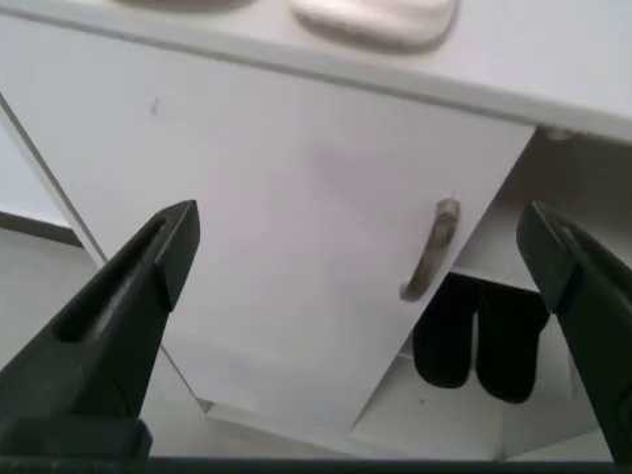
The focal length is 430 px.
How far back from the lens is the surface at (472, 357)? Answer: Maybe 56.9 centimeters.
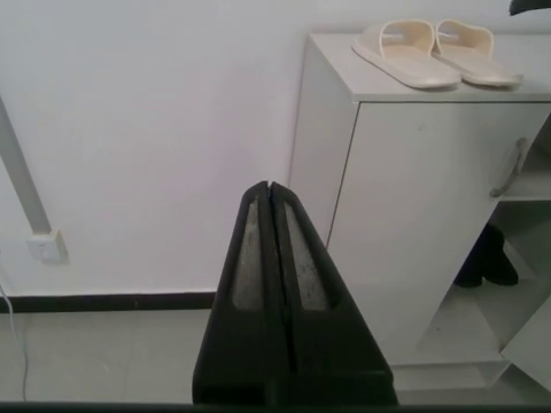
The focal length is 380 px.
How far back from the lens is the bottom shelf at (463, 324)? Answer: Maybe 101.8 centimeters.
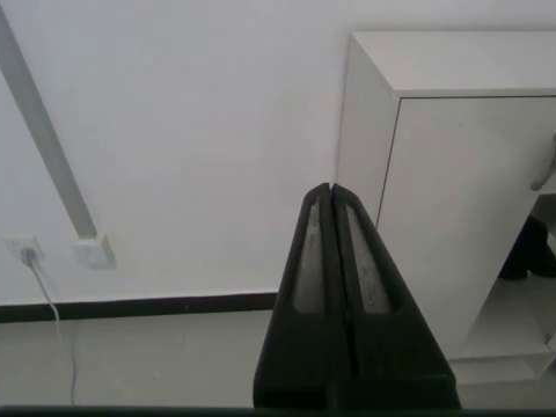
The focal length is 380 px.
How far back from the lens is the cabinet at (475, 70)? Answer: Maybe 49.3 centimeters.
